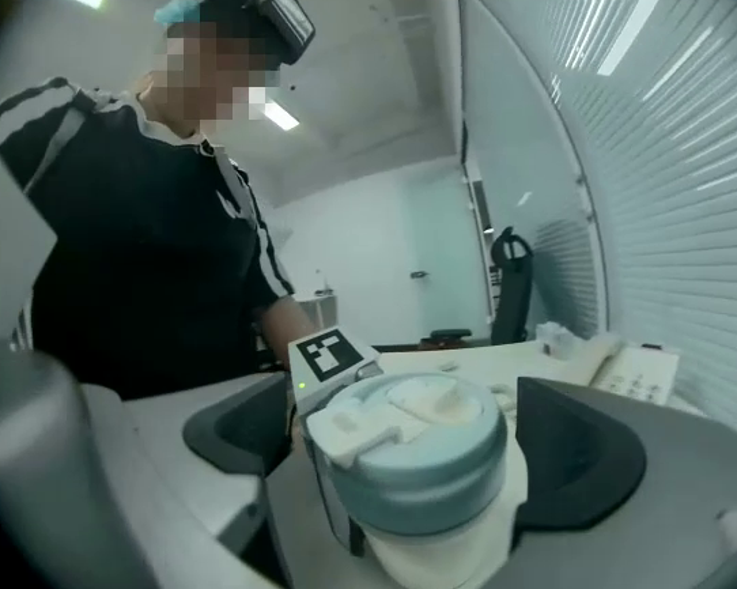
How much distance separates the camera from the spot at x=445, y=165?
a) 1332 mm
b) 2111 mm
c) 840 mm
b)

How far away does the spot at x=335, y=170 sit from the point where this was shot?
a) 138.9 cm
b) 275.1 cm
b)

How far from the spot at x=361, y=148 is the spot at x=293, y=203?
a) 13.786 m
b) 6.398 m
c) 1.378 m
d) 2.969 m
c)

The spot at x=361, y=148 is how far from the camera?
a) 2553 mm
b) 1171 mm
a)

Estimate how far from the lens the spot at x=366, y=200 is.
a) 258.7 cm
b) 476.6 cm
a)

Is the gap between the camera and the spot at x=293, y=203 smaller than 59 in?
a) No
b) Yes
a)

